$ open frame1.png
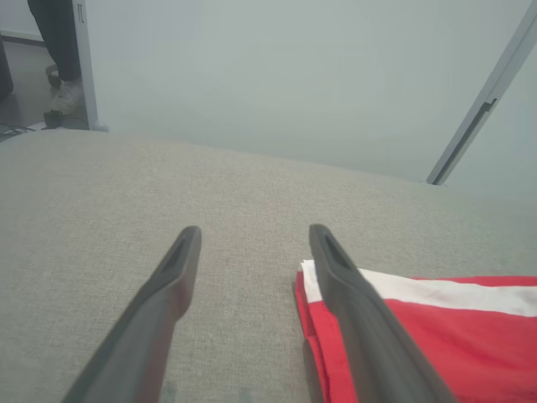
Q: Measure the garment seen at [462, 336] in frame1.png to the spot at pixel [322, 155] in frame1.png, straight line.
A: 664 mm
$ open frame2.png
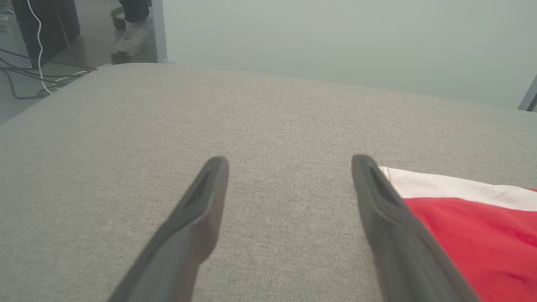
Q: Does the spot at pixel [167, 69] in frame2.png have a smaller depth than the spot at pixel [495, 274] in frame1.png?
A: no
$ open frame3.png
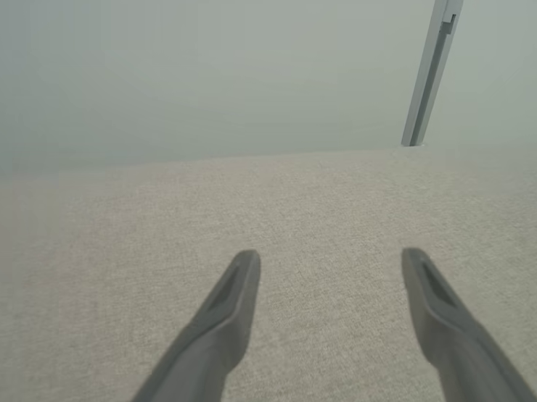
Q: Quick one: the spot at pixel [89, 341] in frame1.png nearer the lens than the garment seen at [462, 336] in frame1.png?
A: yes
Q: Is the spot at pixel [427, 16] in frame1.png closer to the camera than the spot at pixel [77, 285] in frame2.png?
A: no
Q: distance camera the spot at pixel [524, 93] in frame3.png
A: 838 mm
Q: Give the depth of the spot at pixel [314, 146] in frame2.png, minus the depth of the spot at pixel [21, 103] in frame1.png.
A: -1070 mm
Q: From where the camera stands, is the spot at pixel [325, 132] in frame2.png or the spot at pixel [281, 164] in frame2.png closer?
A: the spot at pixel [281, 164] in frame2.png
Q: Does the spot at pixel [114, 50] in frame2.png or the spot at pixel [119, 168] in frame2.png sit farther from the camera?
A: the spot at pixel [114, 50] in frame2.png
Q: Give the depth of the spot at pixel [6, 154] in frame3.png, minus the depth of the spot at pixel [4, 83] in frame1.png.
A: -748 mm
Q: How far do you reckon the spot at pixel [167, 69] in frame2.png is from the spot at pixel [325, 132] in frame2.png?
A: 303 mm
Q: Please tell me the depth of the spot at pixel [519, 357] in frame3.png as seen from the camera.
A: 161 mm
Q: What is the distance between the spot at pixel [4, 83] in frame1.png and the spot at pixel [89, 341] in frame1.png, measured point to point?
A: 1898 mm
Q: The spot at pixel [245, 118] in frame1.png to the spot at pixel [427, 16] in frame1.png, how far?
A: 479 mm
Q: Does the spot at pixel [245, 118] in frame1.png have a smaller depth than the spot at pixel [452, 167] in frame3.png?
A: no
